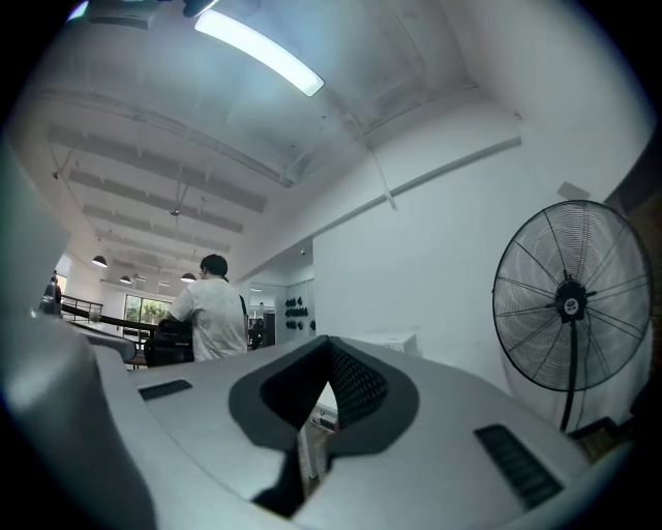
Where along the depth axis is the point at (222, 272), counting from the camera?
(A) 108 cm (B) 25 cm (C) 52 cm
(A) 108 cm
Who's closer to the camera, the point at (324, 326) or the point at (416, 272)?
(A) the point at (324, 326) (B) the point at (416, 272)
(B) the point at (416, 272)
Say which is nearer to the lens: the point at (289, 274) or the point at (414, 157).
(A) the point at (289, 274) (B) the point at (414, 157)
(B) the point at (414, 157)
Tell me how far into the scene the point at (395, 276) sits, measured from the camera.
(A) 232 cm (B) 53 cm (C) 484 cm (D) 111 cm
(D) 111 cm
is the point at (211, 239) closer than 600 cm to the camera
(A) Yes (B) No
(A) Yes
